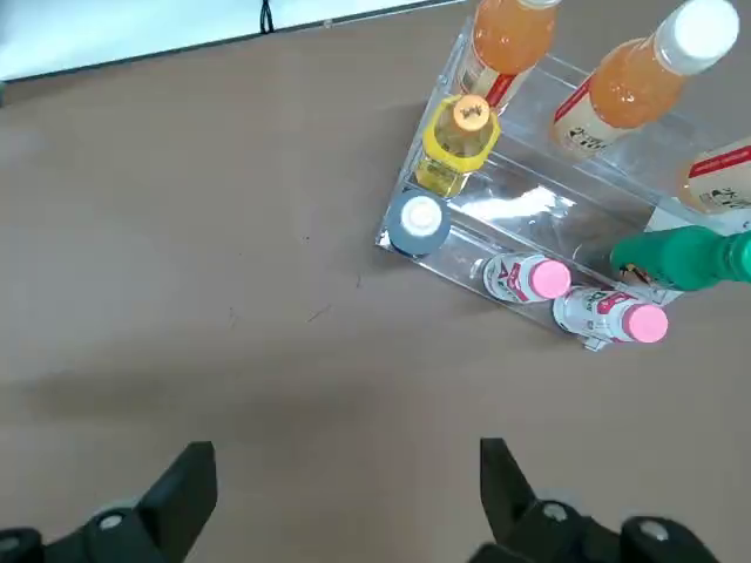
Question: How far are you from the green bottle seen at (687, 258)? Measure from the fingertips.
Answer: 409 millimetres.

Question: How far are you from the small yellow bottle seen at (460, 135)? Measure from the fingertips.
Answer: 279 millimetres.

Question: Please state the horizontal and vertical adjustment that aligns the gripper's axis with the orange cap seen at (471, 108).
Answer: Right 80 millimetres, up 166 millimetres.

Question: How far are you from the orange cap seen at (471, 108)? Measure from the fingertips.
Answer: 281 millimetres.

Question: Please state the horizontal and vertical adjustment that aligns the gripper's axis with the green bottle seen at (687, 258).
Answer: Right 299 millimetres, up 47 millimetres.

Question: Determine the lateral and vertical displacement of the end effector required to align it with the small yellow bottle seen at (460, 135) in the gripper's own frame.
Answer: Right 74 millimetres, up 148 millimetres.

